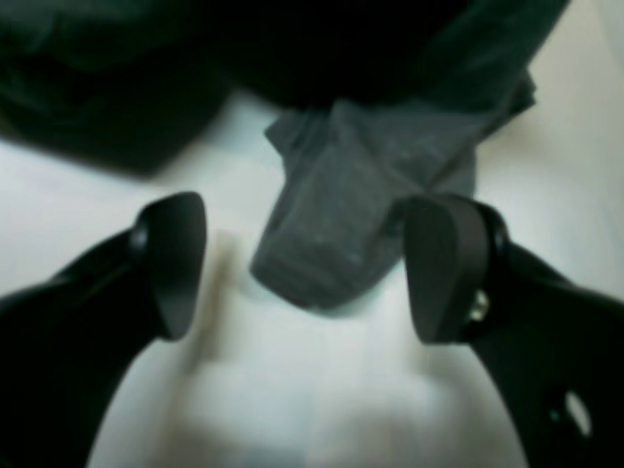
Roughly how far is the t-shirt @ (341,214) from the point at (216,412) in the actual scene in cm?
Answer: Approx. 8.2 centimeters
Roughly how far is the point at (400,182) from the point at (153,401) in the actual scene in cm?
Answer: Approx. 11.9 centimeters
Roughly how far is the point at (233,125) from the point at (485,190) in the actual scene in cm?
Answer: Approx. 13.6 centimeters
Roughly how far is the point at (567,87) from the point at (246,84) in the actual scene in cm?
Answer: Approx. 20.3 centimeters
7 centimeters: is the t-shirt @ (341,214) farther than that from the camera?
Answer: Yes
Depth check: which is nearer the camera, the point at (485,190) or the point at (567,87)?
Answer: The point at (485,190)
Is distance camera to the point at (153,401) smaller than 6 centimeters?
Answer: No
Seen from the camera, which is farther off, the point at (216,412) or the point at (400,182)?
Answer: The point at (400,182)
